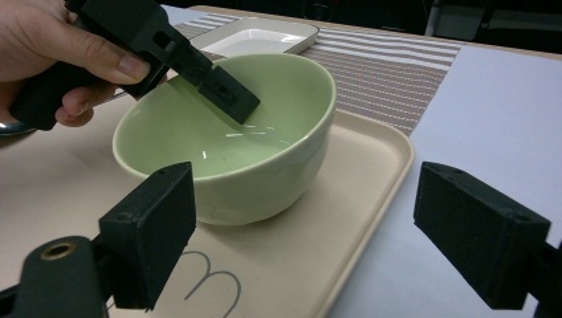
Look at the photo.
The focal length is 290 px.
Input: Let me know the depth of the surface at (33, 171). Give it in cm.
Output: 22.8
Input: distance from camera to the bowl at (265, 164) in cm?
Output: 12.2
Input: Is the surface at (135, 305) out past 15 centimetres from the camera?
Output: No.
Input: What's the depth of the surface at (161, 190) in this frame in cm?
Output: 7.7
